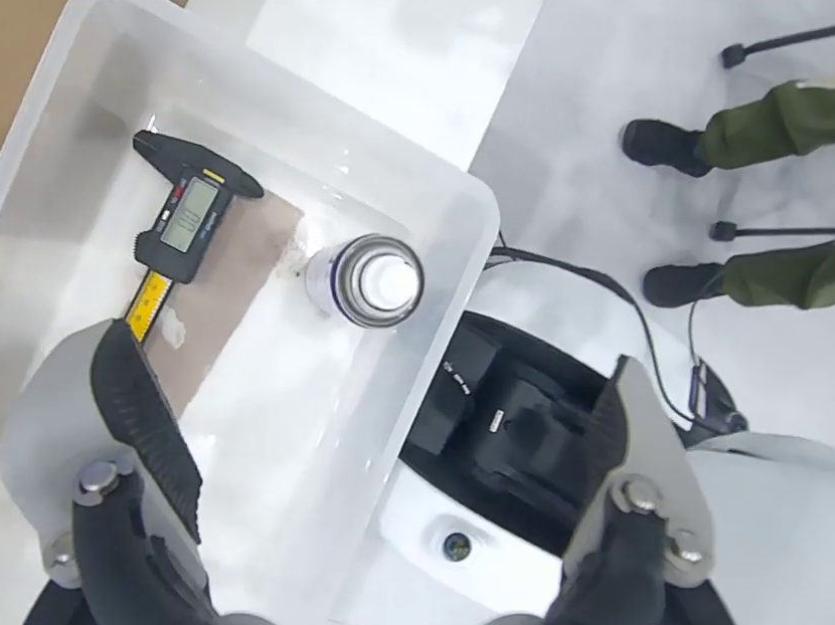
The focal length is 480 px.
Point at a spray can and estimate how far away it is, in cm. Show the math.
Pixel: (368, 279)
Endpoints: (364, 235), (364, 327)
Apparent size = 327 - 235 = 92 px
Actual size ≈ 4.1 cm
Depth = focal length × actual size / apparent size = 480 × 4.1 / 92 = 21.4 cm
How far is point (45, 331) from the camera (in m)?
0.266
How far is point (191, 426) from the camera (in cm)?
29.5
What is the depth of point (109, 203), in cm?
26.8
